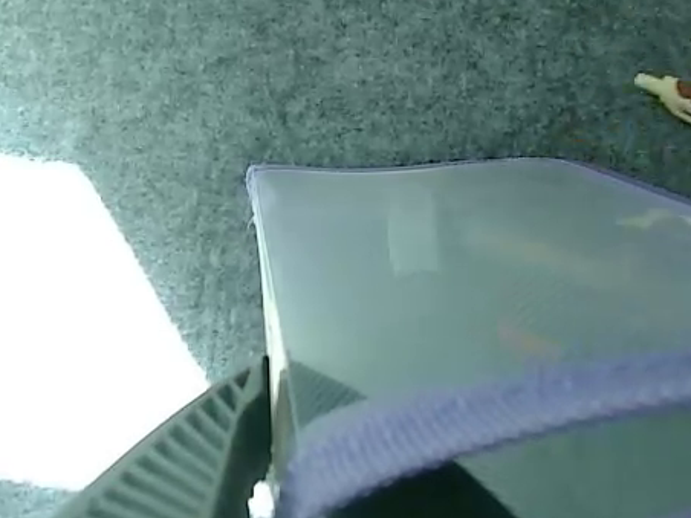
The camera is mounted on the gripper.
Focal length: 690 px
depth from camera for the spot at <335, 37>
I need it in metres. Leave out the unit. 0.299
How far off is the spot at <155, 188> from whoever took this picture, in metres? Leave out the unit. 0.291
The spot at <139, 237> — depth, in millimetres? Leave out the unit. 288
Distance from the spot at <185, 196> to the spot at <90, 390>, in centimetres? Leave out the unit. 8.9
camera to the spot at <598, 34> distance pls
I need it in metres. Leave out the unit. 0.299
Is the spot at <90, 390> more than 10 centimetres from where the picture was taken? Yes.
